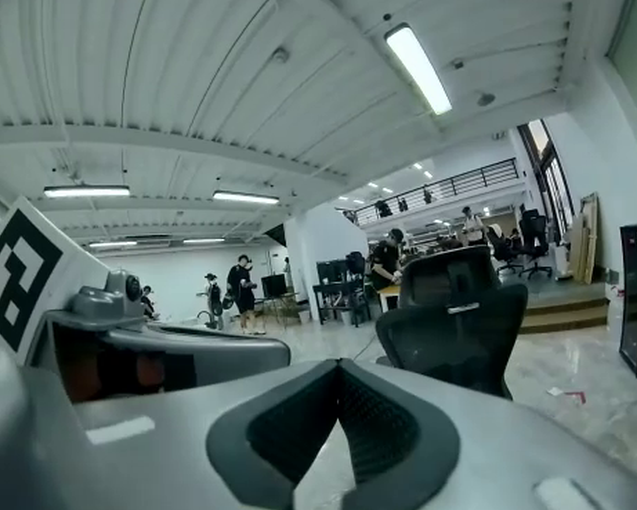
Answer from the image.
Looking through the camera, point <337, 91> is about 180.2 cm away.
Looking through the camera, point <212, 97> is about 160.5 cm away.
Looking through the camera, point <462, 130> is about 236.5 cm away.
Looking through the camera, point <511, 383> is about 105.8 cm away.
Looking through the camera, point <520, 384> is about 99.8 cm away.
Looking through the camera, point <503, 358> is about 51.8 cm away.
